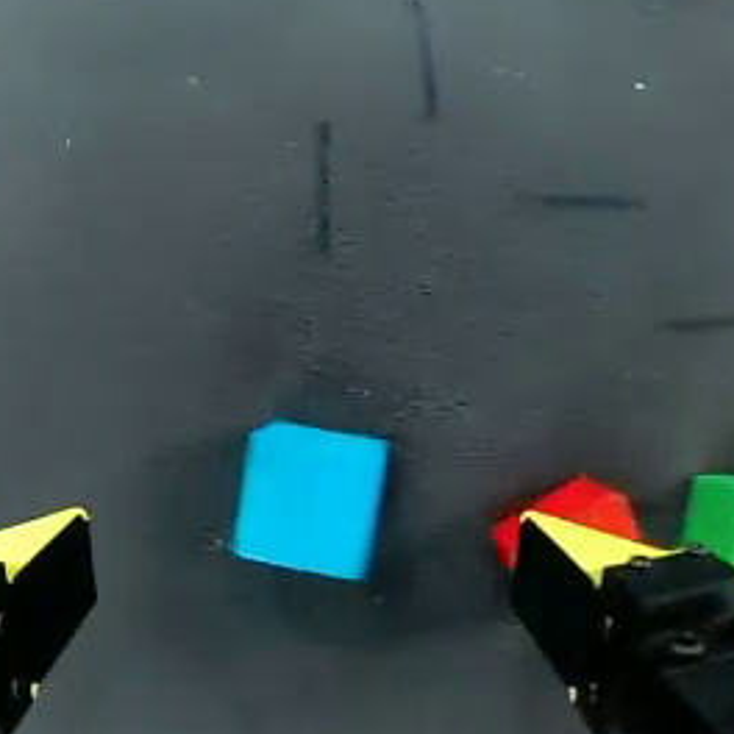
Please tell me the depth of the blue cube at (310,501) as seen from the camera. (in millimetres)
Looks like 125 millimetres.
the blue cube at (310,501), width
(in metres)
Somewhere near 0.03 metres.
